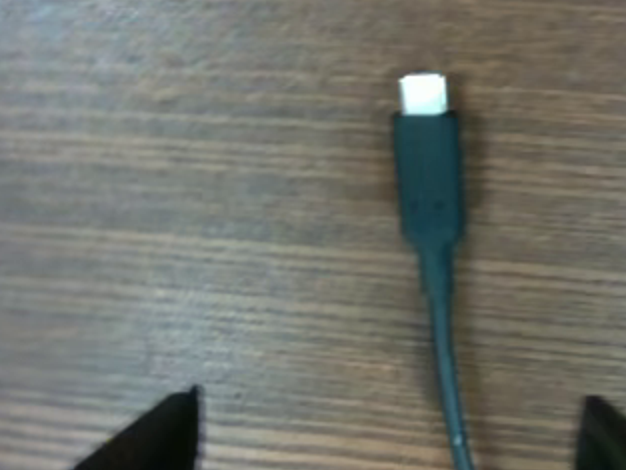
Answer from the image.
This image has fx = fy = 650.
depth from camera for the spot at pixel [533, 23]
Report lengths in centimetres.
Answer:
The spot at pixel [533, 23] sits about 10.3 centimetres away.
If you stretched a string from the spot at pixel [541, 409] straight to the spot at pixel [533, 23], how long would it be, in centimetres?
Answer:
About 7.8 centimetres.
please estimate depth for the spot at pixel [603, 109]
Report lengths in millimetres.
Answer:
Its depth is about 106 millimetres.
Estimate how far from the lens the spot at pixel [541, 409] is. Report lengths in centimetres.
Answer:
13.3 centimetres, roughly.
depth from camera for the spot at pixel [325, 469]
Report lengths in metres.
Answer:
0.152 metres, roughly.
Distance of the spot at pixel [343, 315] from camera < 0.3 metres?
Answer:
Yes.
